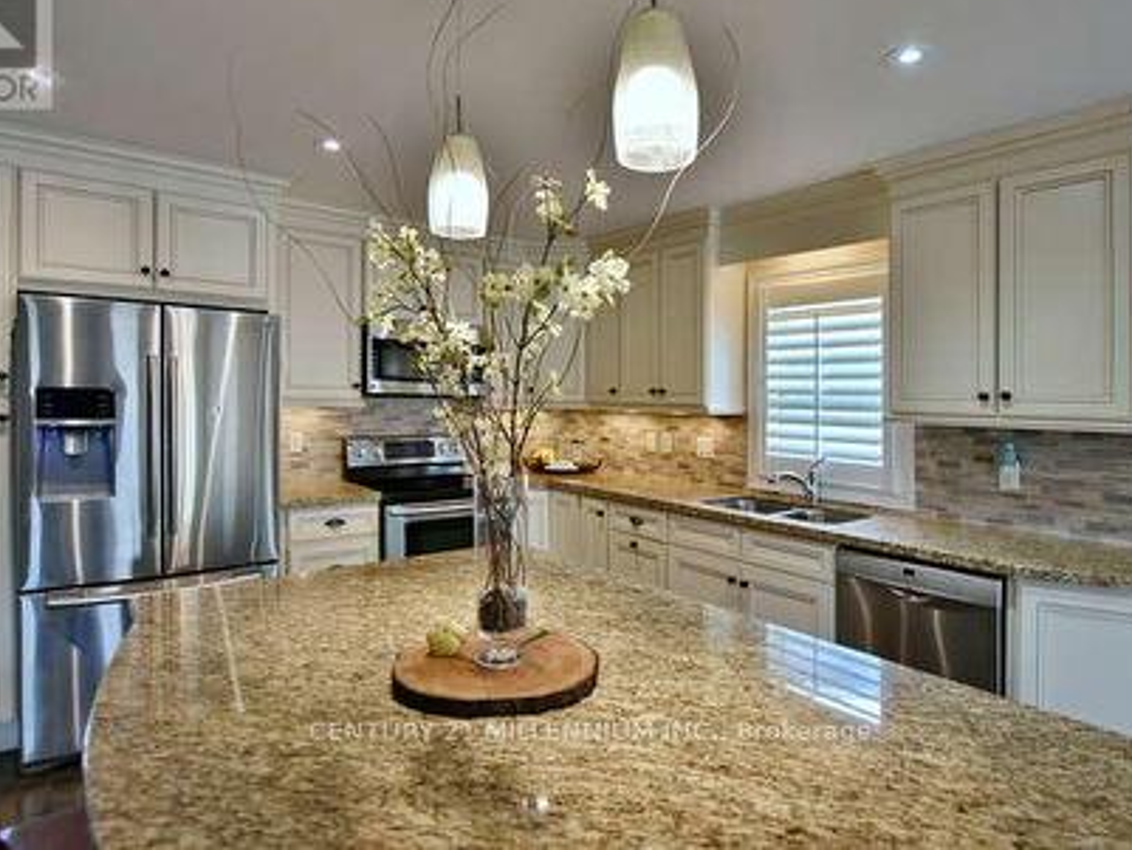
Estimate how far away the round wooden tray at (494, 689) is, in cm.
131.1
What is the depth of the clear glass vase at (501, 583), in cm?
141.5
